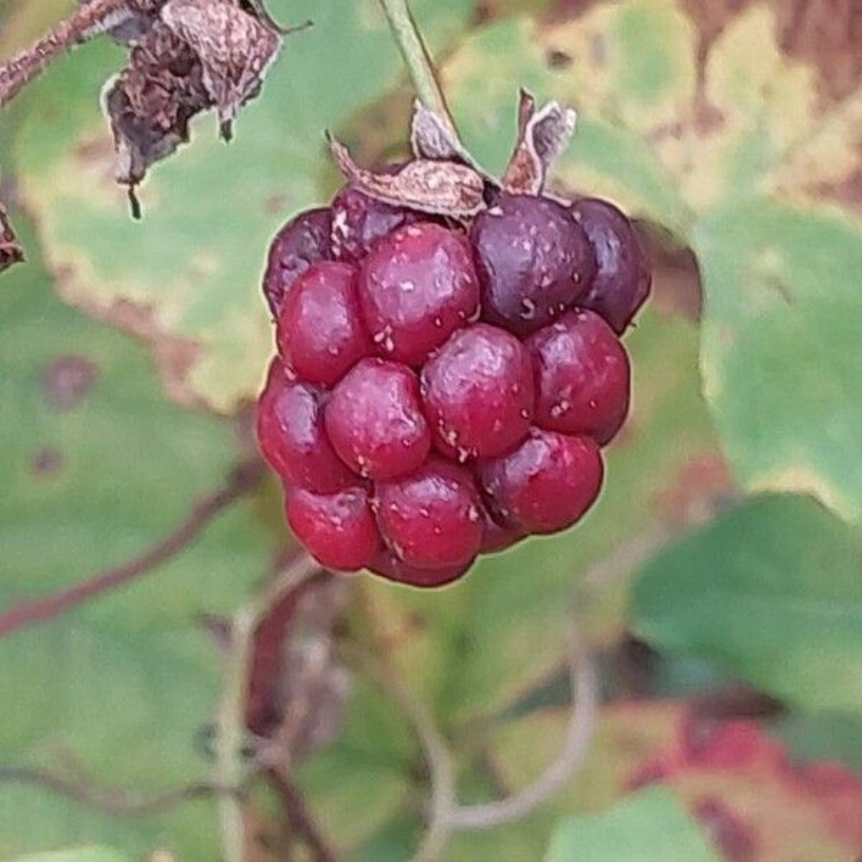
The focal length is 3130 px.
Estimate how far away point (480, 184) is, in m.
0.131
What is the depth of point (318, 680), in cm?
18.8
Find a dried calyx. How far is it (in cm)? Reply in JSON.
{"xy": [457, 168], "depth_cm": 13.0}
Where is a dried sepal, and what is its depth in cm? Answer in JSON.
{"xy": [154, 102], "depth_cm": 13.5}
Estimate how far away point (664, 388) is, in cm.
18.8
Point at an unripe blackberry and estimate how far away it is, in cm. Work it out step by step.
Location: (447, 355)
Endpoints: (369, 571), (533, 105)
Apparent size = √((533 − 369)² + (571 − 105)²) = 494 px
True size ≈ 2.1 cm
Distance = focal length × true size ÷ apparent size = 3130 × 2.1 ÷ 494 = 13.3 cm
